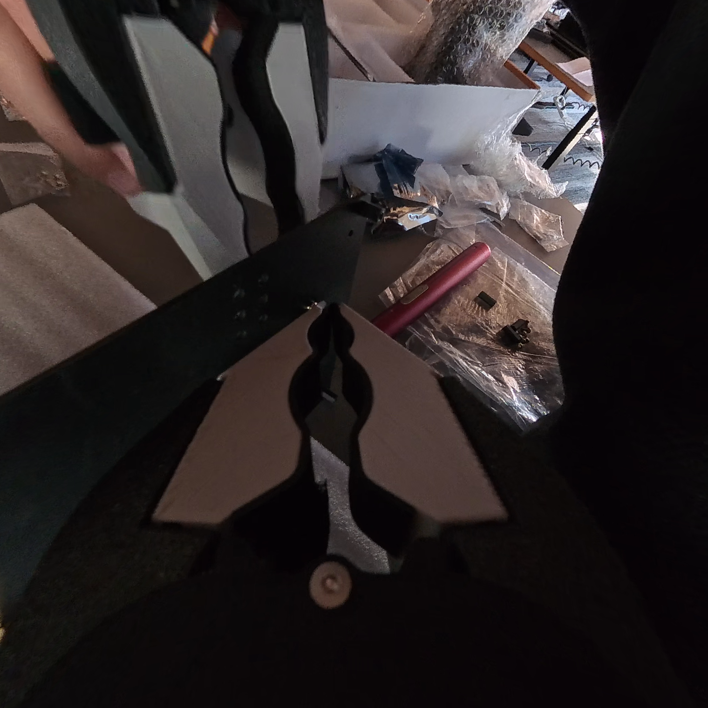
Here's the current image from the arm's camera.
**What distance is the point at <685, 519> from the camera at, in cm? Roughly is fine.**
15 centimeters

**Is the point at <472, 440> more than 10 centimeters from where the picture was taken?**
no

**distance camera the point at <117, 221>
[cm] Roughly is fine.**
25 centimeters

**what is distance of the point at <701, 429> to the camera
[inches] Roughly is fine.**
6 inches

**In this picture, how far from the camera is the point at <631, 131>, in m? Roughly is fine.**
0.16 meters

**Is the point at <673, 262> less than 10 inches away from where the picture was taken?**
yes

